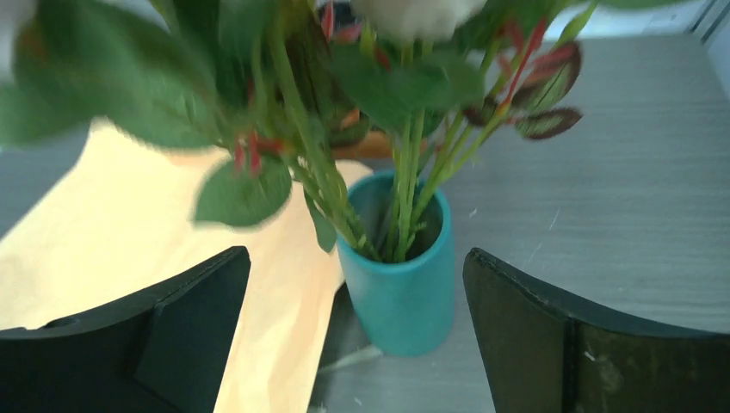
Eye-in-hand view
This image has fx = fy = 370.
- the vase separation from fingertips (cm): 9.6
